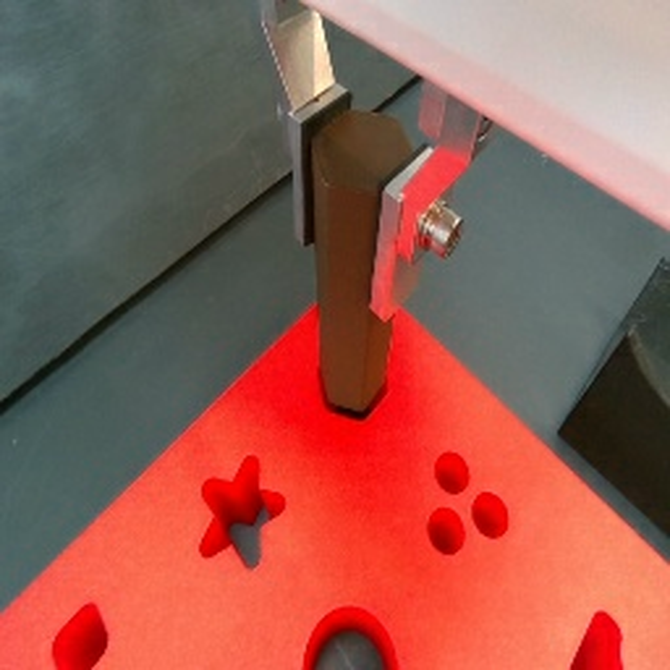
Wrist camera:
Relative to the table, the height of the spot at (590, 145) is 7.3 inches.
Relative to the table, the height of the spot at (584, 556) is 2.0 inches.
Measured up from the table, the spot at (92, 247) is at 1.3 inches.
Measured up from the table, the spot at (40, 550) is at 0.0 inches.
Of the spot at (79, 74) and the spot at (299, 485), the spot at (299, 485) is lower.
